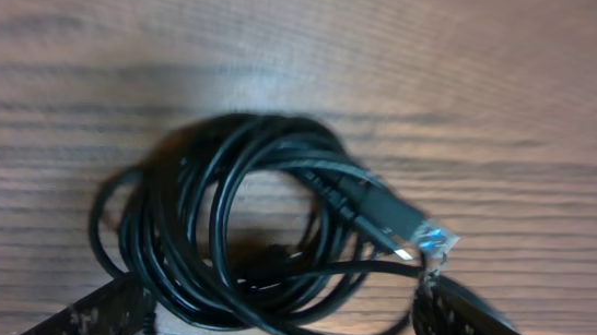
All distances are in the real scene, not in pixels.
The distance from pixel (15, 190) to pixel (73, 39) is 7 centimetres.
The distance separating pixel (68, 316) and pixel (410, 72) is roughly 18 centimetres.
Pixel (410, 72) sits 19 centimetres from the camera.
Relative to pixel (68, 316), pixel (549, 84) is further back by 15 centimetres.
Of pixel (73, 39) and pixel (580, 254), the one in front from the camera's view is pixel (73, 39).
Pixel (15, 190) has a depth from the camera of 14 centimetres.
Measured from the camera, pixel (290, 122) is 15 centimetres away.
